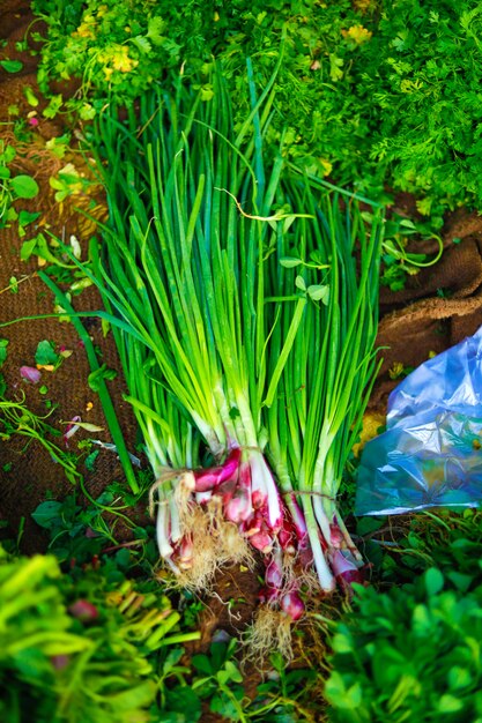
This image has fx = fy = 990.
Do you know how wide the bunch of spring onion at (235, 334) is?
~19.1 centimeters.
